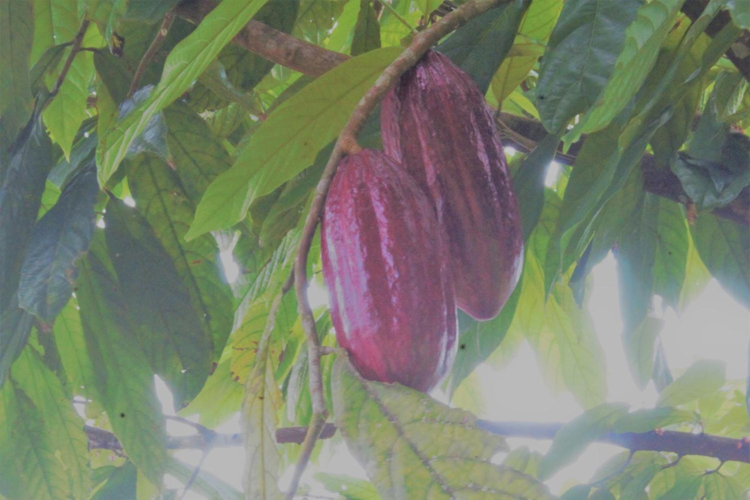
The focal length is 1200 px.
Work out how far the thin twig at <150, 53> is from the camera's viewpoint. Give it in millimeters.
About 1030 mm from the camera.

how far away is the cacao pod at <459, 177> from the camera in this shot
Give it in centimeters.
The cacao pod at <459, 177> sits about 83.7 cm away.

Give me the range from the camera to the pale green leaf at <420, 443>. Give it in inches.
About 27.3 in.

